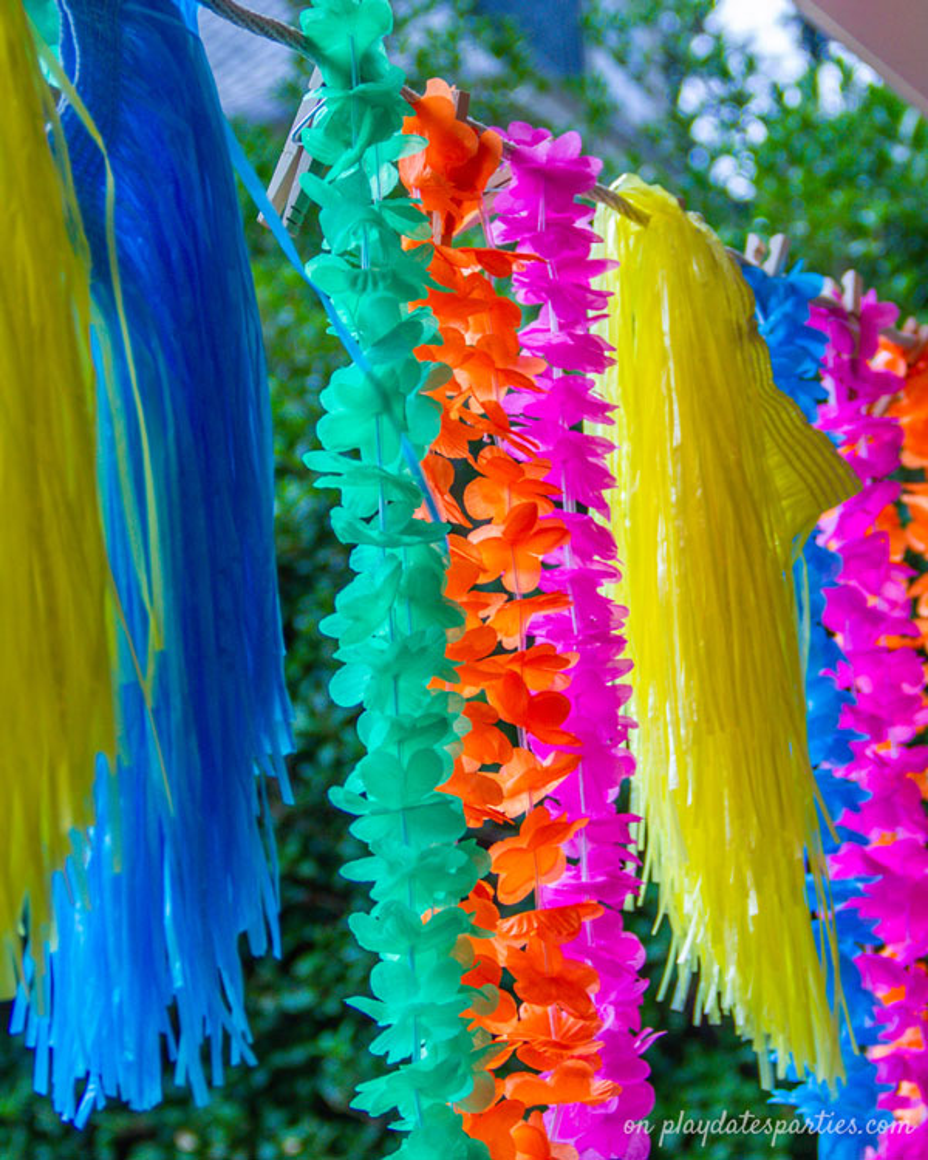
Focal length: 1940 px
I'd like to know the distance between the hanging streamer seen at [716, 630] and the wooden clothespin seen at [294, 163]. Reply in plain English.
My estimate is 277 millimetres.

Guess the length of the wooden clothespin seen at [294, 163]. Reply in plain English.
Estimated 68 millimetres.

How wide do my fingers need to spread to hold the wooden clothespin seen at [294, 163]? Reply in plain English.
About 13 millimetres.

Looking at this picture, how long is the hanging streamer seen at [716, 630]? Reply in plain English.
Roughly 407 millimetres at its longest.

